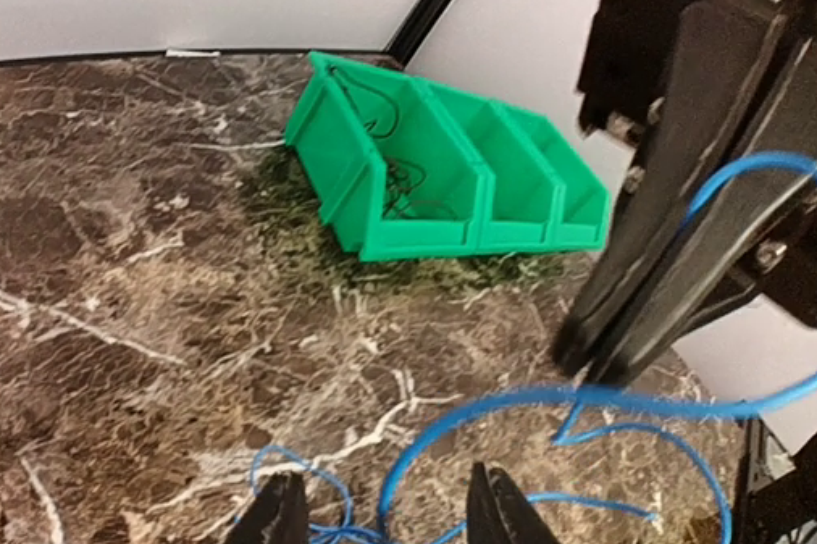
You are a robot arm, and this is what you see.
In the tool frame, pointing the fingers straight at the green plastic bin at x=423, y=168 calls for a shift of 0.038 m to the right and 0.086 m down.
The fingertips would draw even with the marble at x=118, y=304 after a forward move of 0.176 m.
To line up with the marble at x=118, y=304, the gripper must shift left.
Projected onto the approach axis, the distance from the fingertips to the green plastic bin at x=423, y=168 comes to 0.402 m.
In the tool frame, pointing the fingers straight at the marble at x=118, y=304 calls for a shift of 0.149 m to the left and 0.083 m down.
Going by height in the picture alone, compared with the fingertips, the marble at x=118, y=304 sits higher.
